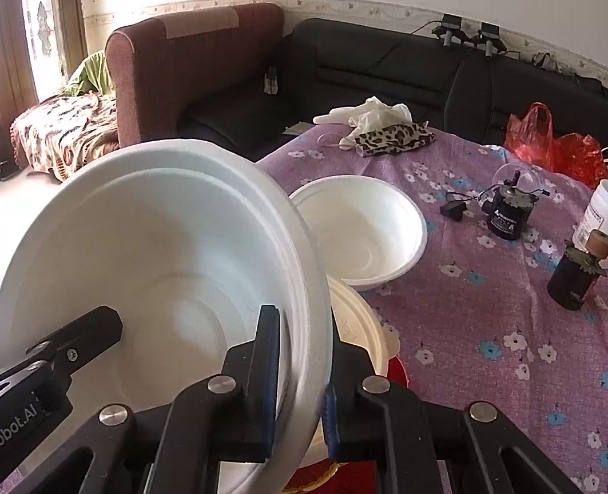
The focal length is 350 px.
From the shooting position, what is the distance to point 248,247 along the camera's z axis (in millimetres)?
138

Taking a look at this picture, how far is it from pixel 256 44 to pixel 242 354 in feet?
5.744

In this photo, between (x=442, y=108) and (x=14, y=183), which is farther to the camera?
(x=14, y=183)

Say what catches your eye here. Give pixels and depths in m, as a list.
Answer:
- dark bottle (573,279): 0.316 m
- leopard-print pouch (396,142): 0.586 m
- red plastic bag (553,147): 0.926 m
- large white foam bowl (159,265): 0.159 m
- white glove (370,116): 0.604 m
- cream plate (362,327): 0.210 m

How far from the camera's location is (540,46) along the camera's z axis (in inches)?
45.09

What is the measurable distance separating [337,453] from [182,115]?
1488mm

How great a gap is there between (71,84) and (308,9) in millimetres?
1856

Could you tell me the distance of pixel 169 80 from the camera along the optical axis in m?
1.181

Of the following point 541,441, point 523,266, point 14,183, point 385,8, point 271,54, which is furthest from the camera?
point 14,183

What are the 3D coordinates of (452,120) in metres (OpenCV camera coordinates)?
(0.616, -0.507, 1.283)

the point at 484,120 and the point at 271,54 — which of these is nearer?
the point at 484,120

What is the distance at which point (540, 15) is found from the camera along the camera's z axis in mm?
1056

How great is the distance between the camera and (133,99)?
1112 millimetres

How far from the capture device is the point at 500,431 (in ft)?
0.198

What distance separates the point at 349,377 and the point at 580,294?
385mm

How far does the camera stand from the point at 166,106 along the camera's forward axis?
1242 mm

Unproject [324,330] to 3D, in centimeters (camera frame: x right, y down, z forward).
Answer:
(0.5, 2.3, 9.3)

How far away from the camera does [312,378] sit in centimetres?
8.6
